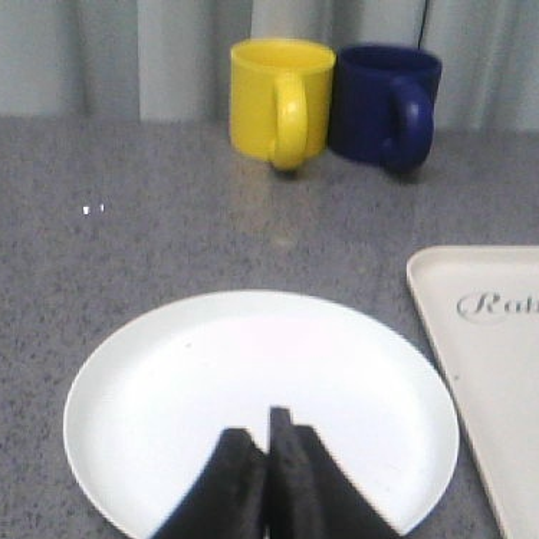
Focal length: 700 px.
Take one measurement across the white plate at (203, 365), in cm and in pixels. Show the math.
Physical size ≈ 18.4 cm
Opposite edges: (65, 420), (453, 407)
Apparent size = sqrt((453 - 65)^2 + (420 - 407)^2) = 388 px
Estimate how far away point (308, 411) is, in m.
0.359
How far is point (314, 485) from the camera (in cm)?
9.6
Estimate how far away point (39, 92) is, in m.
0.657
